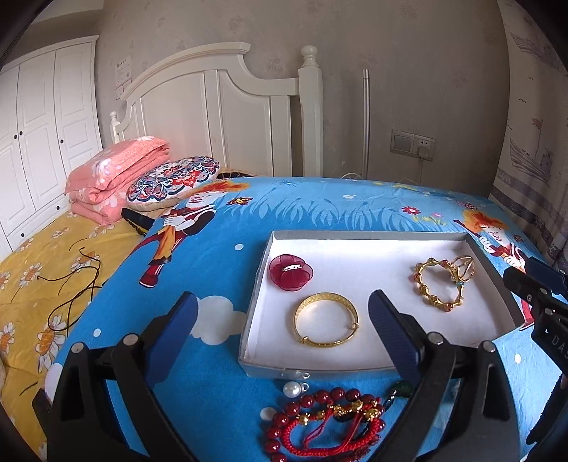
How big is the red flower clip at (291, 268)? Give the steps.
Physical size ≈ 4.1 cm
Edge pixels: (275, 285), (302, 259)
Size in pixels = √((302 − 275)² + (285 − 259)²) = 37 px
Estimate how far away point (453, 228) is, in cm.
30.8
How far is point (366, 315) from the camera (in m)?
0.19
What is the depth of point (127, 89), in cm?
89.5
